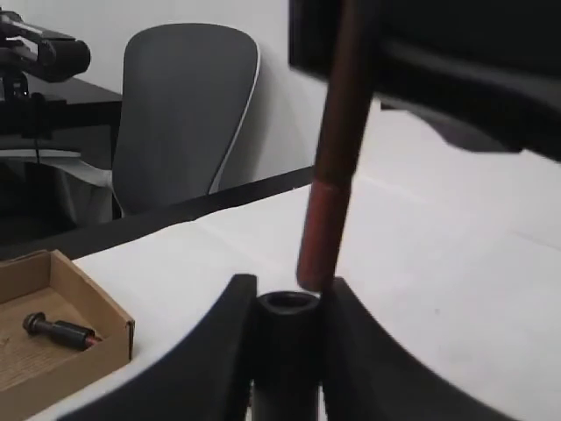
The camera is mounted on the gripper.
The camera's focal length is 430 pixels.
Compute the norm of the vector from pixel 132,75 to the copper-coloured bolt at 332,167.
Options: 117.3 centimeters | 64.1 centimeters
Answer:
117.3 centimeters
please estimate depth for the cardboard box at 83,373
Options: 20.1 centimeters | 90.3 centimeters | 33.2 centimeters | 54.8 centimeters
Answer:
33.2 centimeters
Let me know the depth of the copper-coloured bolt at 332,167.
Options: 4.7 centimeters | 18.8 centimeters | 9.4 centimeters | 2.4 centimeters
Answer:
9.4 centimeters
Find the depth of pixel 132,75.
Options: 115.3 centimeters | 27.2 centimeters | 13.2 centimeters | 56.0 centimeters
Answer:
115.3 centimeters
